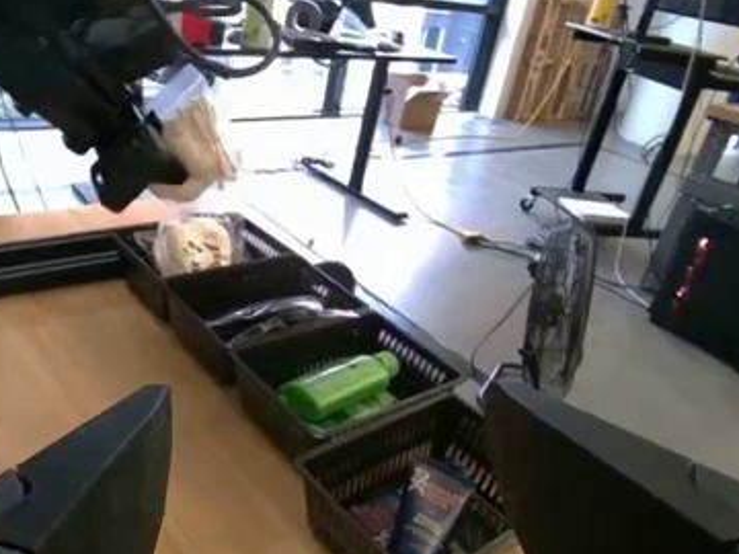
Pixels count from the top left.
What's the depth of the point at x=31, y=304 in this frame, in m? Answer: 0.577 m
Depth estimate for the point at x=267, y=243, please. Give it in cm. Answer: 69.1 cm
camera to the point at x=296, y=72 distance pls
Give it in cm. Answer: 423.6 cm
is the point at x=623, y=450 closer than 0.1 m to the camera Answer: yes
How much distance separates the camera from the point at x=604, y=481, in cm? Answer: 7.9 cm
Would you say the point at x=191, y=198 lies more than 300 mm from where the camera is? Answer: yes
